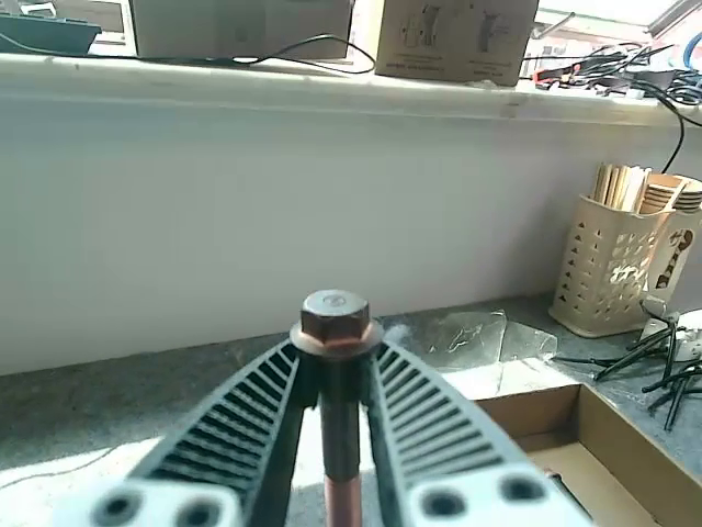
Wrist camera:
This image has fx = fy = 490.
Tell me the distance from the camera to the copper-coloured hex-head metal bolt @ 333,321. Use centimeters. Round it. 11
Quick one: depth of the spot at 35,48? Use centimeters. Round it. 36
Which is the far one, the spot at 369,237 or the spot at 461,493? spot at 369,237
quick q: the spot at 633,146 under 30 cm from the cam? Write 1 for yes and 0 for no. 0
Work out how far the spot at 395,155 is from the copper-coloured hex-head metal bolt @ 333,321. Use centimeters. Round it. 43
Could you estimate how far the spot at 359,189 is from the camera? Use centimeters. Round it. 52
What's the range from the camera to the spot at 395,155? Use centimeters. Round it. 52
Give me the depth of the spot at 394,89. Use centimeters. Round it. 46
